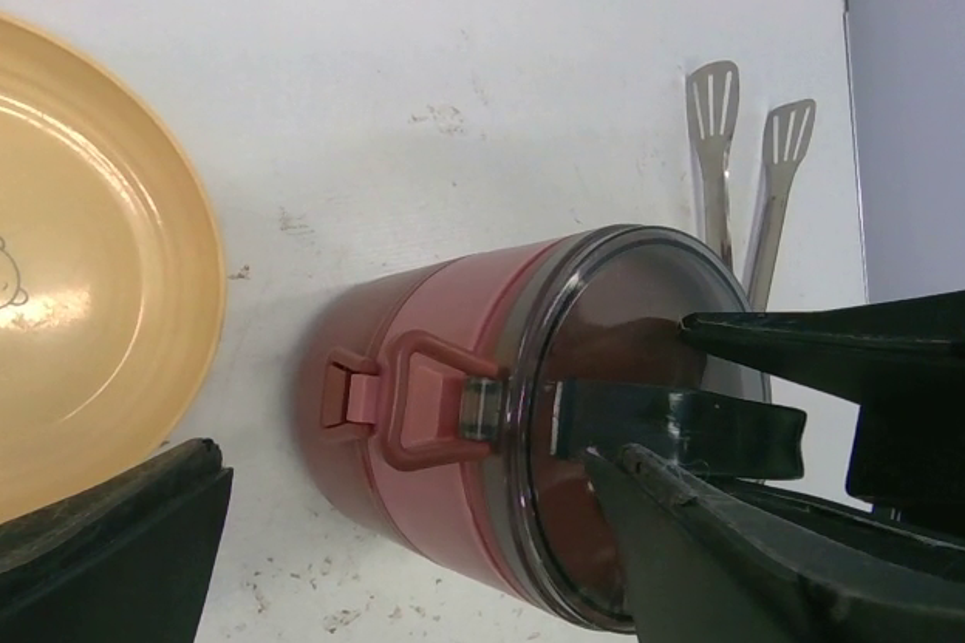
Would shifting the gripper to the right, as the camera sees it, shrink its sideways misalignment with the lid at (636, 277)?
yes
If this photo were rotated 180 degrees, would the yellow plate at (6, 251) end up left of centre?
no
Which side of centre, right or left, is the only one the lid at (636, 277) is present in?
right
